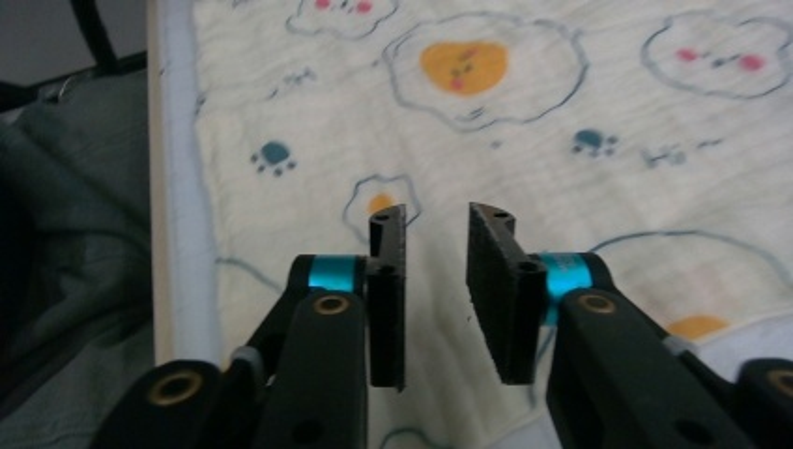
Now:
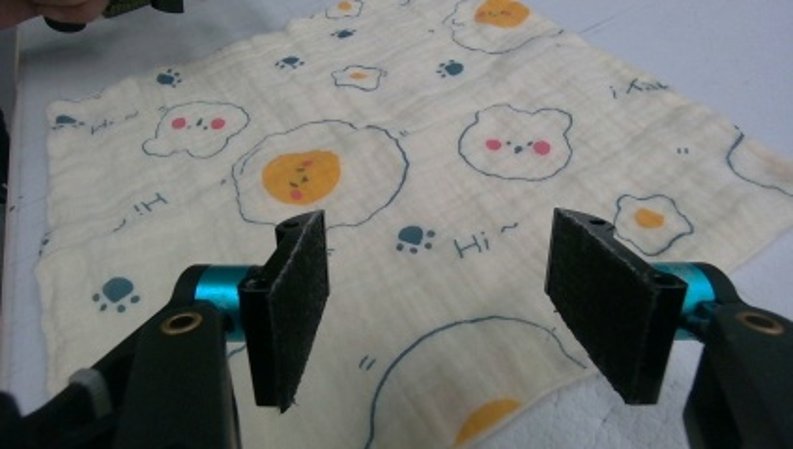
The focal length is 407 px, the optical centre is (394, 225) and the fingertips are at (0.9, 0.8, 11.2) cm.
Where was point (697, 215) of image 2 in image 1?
out of view
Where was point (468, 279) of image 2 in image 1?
[660, 191]
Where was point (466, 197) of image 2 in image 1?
[655, 106]
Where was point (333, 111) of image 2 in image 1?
[494, 3]
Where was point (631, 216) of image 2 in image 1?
out of view
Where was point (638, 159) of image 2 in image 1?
out of view
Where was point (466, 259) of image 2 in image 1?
[656, 170]
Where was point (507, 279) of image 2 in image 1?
[709, 197]
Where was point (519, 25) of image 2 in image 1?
out of view
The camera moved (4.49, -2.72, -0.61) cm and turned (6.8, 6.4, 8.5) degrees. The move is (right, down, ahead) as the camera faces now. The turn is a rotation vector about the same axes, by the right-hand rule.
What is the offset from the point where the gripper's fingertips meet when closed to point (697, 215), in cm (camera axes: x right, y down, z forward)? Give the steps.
In image 1: out of view, so can't triangulate
Depth by eye ≈ 15.7 cm
Right of the camera = (x − centre x) × depth ÷ focal length = (697 − 394) × 15.7 ÷ 407 = 11.7 cm
Down from the camera = (y − centre y) × depth ÷ focal length = (215 − 225) × 15.7 ÷ 407 = -0.4 cm
From the fingertips = (right, down, depth) − fingertips = (11.7, -0.4, 15.7) − (0.9, 0.8, 11.2) = (10.8, -1.2, 4.5) cm
Between the fingers? no
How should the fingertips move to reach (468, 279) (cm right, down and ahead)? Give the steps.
In image 1: (660, 191)
Lens distortion: small
With the camera's turn undone = (660, 191) rotated by (-6.8, -6.4, -8.5) degrees = (594, 207)
Parallax in x = 594 − 468 = 126 px
Pixels from centre = 594 − 394 = 200 px
Depth = (focal length × move right − pixels from centre × move ahead) ÷ parallax = (407 × 4.49 − 200 × (-0.61)) ÷ 126 = (1827.43 − (-122)) ÷ 126 = 1949.43 ÷ 126 = 15.5 cm
Right of the camera = (x − centre x) × depth ÷ focal length = (468 − 394) × 15.5 ÷ 407 = 2.8 cm
Down from the camera = (y − centre y) × depth ÷ focal length = (279 − 225) × 15.5 ÷ 407 = 2.1 cm
From the fingertips = (right, down, depth) − fingertips = (2.8, 2.1, 15.5) − (0.9, 0.8, 11.2) = (1.9, 1.3, 4.3) cm
Between the fingers? no
